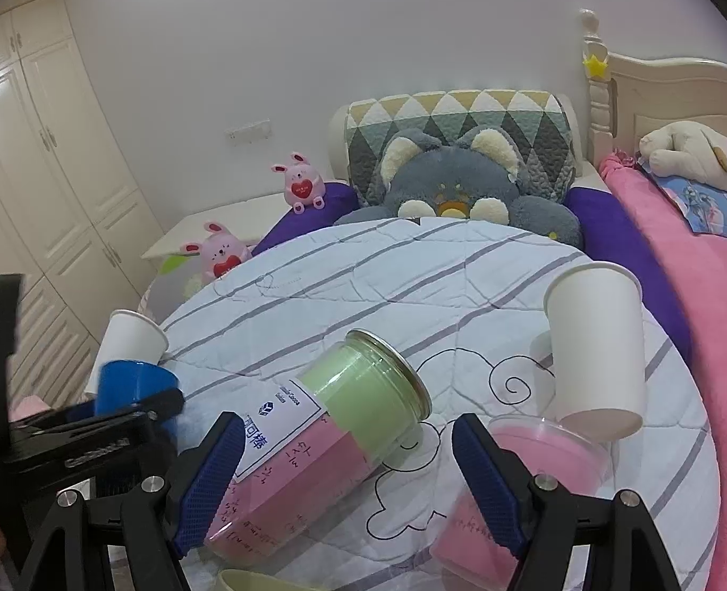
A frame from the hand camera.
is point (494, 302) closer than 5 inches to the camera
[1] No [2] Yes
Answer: 1
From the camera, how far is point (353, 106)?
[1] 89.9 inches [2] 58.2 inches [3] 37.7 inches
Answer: 3
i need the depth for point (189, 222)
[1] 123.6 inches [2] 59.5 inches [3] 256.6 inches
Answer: 2
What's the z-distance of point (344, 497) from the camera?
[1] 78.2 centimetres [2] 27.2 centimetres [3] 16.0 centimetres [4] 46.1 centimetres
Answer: 3
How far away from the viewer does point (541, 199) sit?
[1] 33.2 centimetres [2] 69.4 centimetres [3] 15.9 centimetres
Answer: 2
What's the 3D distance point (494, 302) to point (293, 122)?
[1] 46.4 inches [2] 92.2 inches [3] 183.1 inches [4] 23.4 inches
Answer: 1
